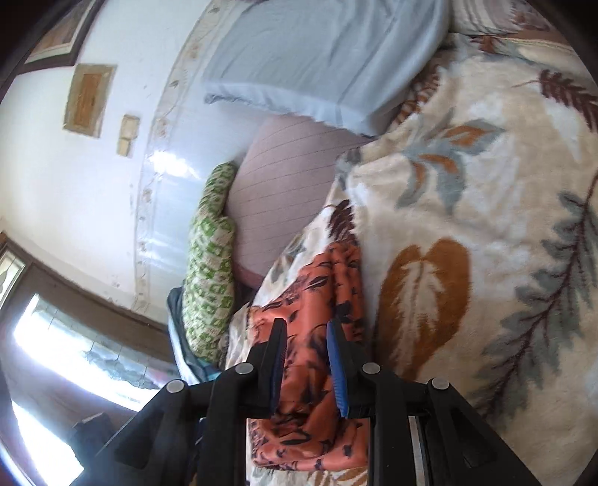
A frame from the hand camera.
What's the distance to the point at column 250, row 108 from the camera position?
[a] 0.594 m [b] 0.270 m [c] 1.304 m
[a]
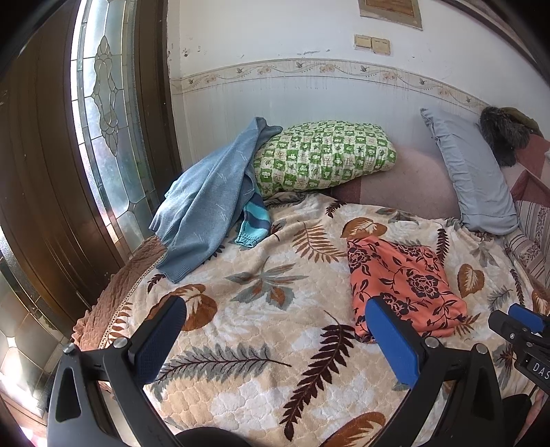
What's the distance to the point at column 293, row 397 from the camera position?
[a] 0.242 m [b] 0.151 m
[a]
